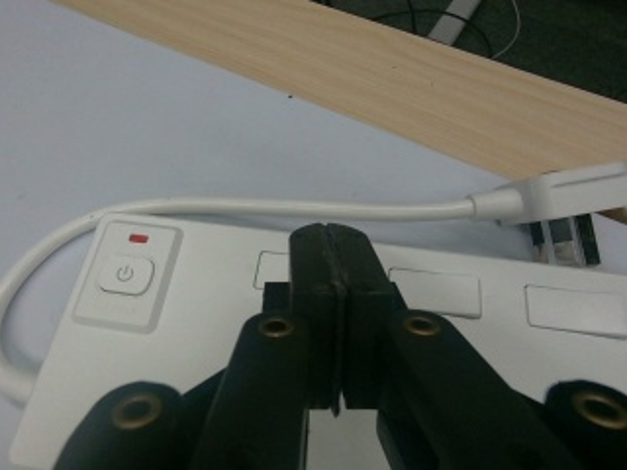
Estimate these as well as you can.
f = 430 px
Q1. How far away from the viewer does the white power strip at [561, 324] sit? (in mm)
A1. 132 mm

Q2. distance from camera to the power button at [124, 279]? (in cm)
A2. 14.2 cm

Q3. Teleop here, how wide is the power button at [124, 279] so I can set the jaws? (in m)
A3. 0.012 m

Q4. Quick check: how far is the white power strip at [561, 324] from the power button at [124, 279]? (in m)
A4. 0.141 m

